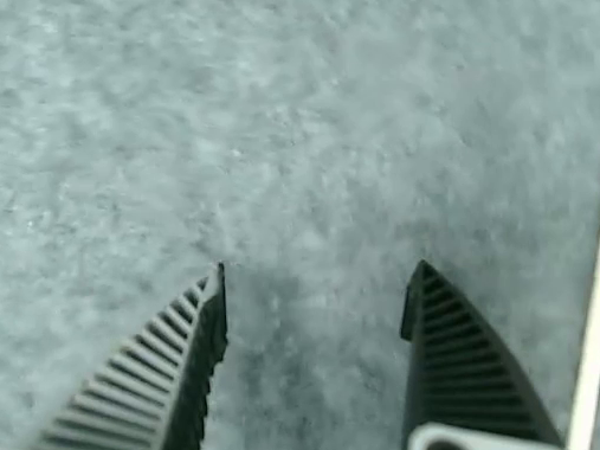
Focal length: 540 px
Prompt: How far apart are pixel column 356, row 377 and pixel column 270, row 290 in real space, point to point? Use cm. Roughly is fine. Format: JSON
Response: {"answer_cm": 3}

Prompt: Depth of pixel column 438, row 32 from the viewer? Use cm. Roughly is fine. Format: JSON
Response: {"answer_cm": 16}

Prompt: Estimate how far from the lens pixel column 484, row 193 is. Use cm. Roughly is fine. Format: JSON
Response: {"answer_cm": 16}

